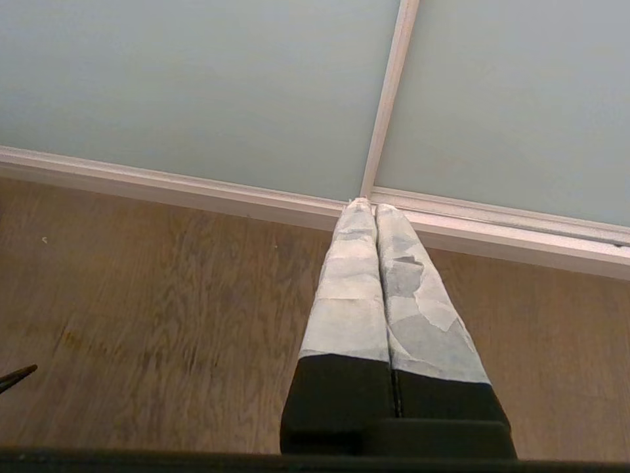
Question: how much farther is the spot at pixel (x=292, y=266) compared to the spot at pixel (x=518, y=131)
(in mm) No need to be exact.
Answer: Around 204 mm, I think.

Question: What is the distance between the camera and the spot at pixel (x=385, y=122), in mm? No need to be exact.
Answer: Estimated at 568 mm.

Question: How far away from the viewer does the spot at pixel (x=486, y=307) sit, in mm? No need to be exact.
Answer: Roughly 724 mm.

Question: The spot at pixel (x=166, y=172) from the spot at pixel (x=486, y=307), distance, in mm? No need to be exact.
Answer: About 603 mm.

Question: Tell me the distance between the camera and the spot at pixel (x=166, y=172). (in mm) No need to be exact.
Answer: 742 mm, roughly.

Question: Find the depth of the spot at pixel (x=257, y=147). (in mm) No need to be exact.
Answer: Estimated at 647 mm.

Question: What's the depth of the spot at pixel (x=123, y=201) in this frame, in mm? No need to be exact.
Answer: The camera is 795 mm from the spot at pixel (x=123, y=201).

